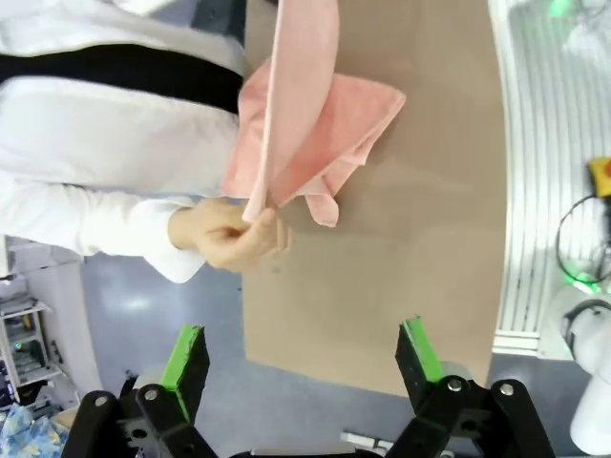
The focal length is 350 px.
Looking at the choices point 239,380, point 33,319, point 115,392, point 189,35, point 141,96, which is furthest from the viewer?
point 33,319

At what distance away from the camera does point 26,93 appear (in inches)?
15.78

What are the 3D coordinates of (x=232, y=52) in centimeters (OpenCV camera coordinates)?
(-18.3, -46.3, 78.8)

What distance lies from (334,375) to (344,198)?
40.9 centimetres

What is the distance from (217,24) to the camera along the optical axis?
1428mm

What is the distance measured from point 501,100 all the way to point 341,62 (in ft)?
1.138

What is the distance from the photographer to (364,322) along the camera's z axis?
0.722 metres

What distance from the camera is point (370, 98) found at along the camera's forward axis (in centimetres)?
66.9

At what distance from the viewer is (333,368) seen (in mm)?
767

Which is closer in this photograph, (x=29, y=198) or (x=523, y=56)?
(x=29, y=198)

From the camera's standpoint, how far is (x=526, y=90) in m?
0.633

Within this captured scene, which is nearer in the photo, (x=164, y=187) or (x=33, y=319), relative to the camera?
(x=164, y=187)

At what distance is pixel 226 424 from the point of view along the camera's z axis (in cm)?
220.4

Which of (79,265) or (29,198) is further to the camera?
(79,265)

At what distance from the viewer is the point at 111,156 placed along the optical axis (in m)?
0.571

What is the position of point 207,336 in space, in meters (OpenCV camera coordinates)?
(-0.640, 0.675, 2.171)

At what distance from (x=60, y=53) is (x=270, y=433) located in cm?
228.3

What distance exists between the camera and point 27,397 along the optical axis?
3506 millimetres

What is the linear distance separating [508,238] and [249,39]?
0.799 metres

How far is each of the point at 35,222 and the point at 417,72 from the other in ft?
2.542

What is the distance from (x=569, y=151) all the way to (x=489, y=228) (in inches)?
12.10

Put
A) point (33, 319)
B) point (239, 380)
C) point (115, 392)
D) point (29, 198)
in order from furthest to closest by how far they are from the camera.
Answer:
point (33, 319) > point (115, 392) > point (239, 380) > point (29, 198)

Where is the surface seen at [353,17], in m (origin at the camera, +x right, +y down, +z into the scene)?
(0.110, -0.485, 0.666)
